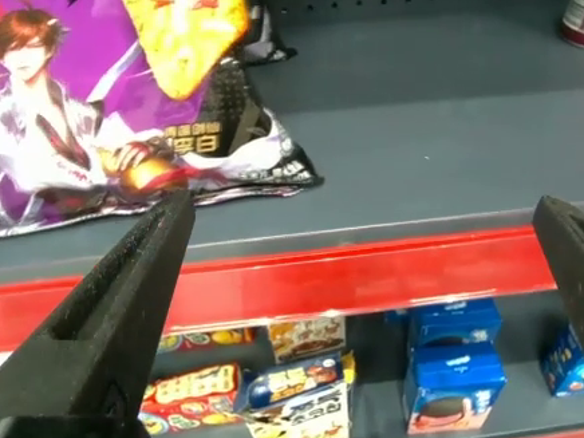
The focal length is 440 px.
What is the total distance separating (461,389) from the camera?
449mm

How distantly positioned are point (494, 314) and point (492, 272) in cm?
29.0

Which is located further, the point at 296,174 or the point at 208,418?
the point at 208,418

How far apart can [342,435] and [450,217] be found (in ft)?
1.202

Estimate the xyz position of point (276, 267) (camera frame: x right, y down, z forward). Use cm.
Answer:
(-0.8, 2.6, 23.7)

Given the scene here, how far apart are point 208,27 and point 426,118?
16.3 cm

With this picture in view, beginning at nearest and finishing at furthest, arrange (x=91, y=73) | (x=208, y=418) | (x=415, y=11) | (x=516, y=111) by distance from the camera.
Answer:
(x=91, y=73), (x=516, y=111), (x=415, y=11), (x=208, y=418)

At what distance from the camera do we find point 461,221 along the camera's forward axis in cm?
23.9

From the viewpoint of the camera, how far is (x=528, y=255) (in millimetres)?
239

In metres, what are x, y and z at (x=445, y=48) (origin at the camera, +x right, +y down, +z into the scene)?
(0.133, -0.147, 0.376)

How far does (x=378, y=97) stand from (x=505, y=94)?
96 millimetres

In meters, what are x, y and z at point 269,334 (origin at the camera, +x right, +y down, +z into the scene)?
(-0.026, 0.146, 0.556)

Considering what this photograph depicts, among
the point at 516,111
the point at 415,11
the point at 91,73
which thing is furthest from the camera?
the point at 415,11

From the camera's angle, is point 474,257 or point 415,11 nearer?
point 474,257

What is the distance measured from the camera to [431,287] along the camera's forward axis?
0.802 feet

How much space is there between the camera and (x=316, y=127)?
0.308m

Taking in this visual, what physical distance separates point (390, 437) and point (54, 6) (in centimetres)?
53.3

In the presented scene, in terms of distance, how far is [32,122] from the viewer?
0.739ft

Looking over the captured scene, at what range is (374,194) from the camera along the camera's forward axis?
0.257m

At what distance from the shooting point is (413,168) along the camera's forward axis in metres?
0.271

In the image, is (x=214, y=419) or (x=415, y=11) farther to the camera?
(x=214, y=419)

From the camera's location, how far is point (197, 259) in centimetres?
24.3

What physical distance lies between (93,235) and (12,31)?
10.5 centimetres
